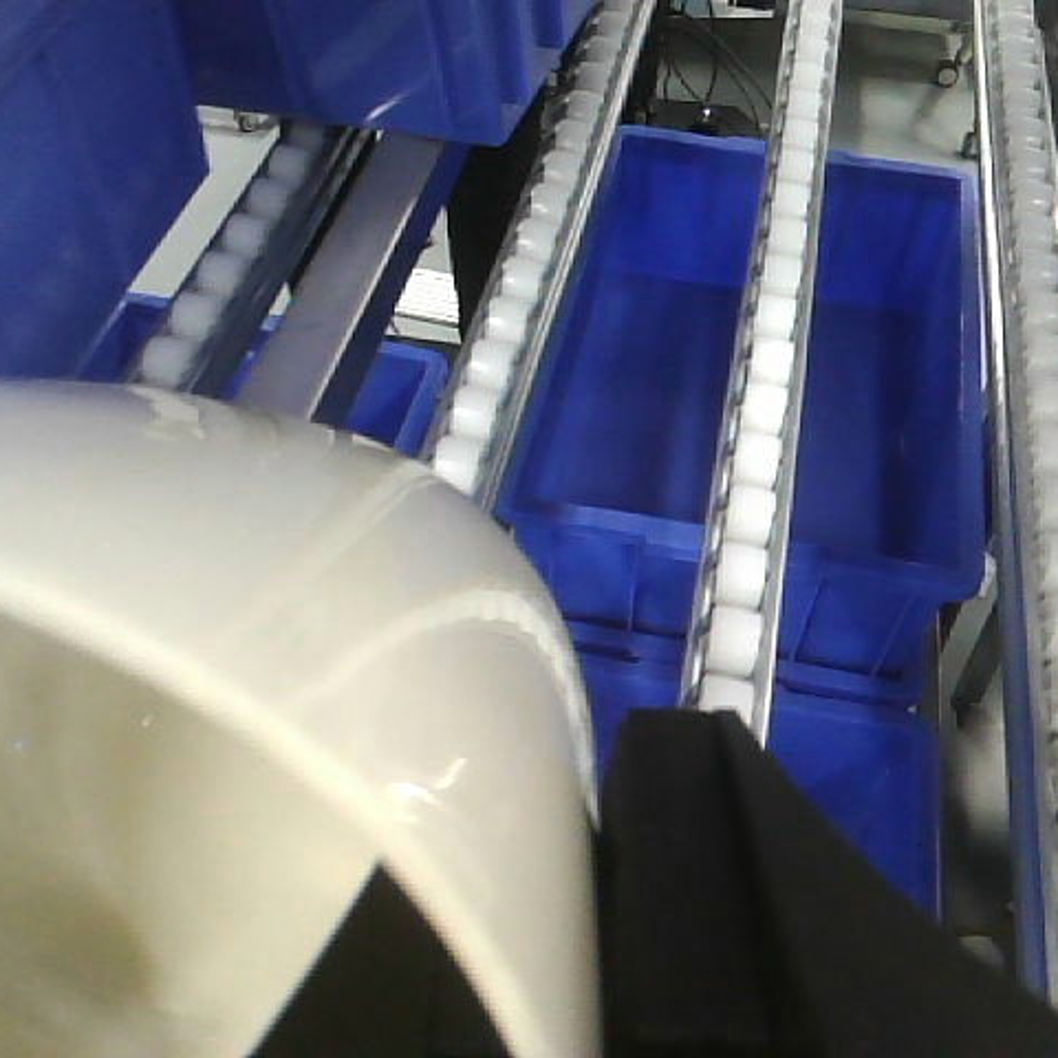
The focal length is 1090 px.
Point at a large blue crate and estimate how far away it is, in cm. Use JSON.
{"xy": [426, 67], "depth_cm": 60.4}
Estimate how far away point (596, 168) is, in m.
0.723
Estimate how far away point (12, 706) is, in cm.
14.8
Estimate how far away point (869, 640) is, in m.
0.832
